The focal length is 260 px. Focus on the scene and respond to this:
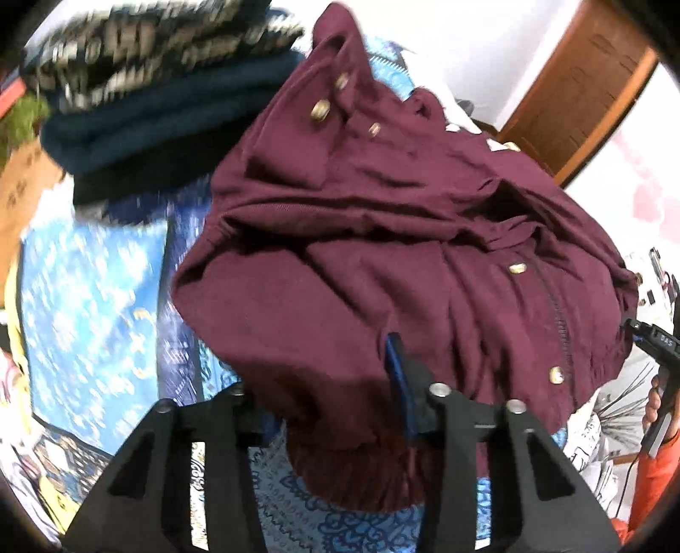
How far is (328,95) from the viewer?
0.16 meters

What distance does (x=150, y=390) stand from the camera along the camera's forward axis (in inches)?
5.65

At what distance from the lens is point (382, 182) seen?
0.18 metres

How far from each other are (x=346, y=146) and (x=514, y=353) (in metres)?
0.19

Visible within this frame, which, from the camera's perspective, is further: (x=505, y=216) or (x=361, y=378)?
(x=505, y=216)

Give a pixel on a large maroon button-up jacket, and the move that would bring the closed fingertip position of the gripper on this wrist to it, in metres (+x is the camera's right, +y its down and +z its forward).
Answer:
[382, 238], offset (0.029, -0.060, 0.042)

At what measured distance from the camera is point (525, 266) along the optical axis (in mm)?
174

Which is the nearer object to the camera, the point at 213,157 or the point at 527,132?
the point at 213,157

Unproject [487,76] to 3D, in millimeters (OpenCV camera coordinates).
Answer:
(1082, -1457, 1258)

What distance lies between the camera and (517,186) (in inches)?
7.43

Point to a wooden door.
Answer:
[570, 89]

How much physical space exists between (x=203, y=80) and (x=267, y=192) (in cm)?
10.2

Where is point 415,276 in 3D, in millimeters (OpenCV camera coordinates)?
(45, 1, 152)

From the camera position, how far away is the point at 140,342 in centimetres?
15.4

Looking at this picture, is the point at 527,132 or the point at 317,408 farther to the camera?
the point at 527,132

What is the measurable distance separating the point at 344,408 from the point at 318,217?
10.5cm

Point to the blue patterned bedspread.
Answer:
(85,289)

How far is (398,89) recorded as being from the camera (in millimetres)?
474

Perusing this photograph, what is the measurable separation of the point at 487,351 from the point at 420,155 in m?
0.18

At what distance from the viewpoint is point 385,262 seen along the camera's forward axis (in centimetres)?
15.5
